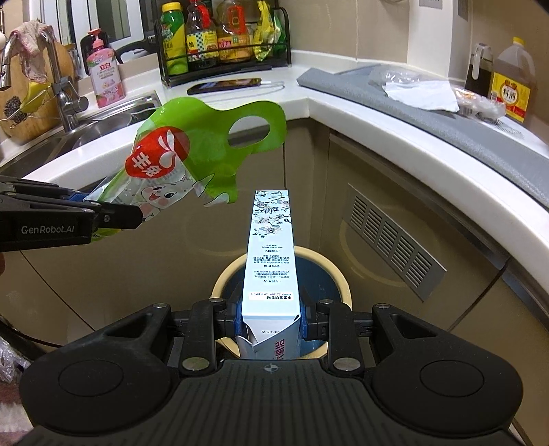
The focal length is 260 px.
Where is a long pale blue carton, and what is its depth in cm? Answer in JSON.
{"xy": [269, 335], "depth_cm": 10.3}
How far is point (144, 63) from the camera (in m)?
0.669
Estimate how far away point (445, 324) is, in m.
0.307
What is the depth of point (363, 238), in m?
0.454
